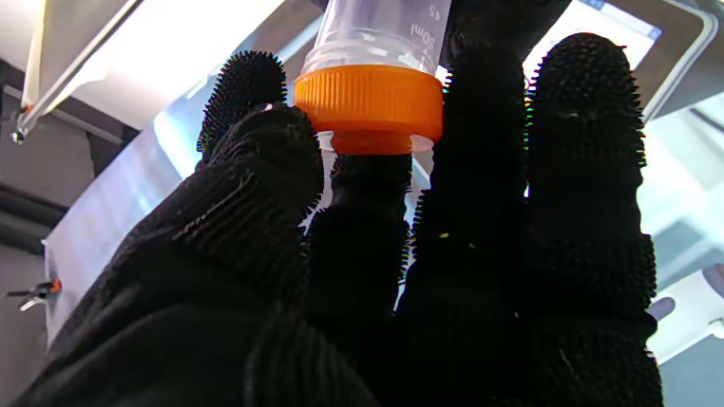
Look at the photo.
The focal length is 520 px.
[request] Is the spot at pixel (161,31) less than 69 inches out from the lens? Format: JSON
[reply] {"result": true}
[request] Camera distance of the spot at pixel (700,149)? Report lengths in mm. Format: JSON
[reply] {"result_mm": 597}
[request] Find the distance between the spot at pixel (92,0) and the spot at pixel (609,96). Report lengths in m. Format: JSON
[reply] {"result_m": 1.680}
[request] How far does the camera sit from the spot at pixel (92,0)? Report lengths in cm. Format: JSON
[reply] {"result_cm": 143.3}
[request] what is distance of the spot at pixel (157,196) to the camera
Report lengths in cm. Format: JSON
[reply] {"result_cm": 103.9}
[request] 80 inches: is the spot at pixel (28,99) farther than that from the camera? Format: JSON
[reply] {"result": false}
